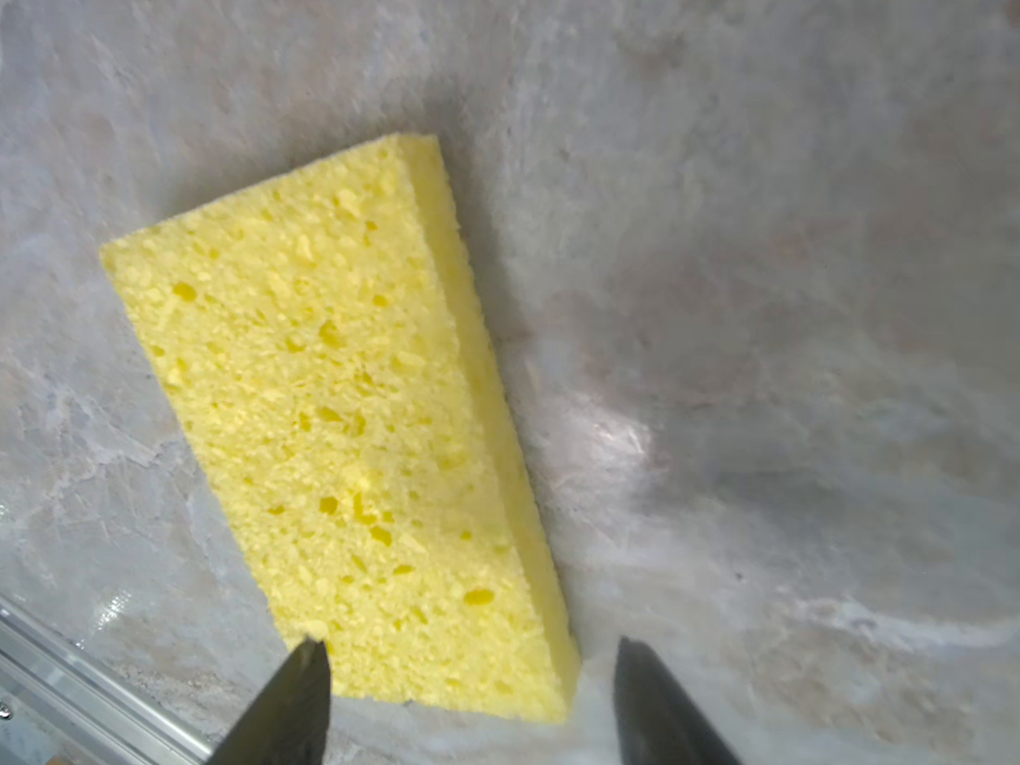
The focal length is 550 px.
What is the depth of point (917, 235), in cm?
8.1
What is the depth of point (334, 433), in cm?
11.2
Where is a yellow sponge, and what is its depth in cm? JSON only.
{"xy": [303, 305], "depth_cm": 10.3}
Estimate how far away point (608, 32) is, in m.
0.08
